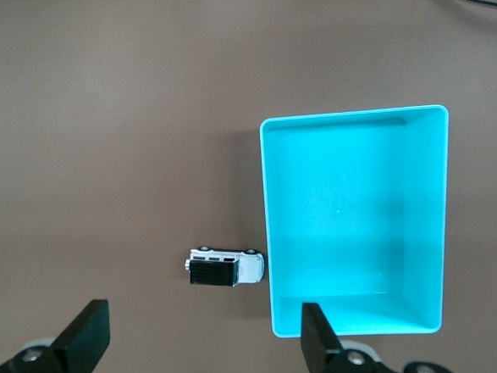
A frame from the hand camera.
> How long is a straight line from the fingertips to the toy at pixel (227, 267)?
37.0 centimetres away.
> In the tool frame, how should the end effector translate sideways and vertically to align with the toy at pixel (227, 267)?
The gripper should go 1.0 centimetres to the right and 10.8 centimetres down.
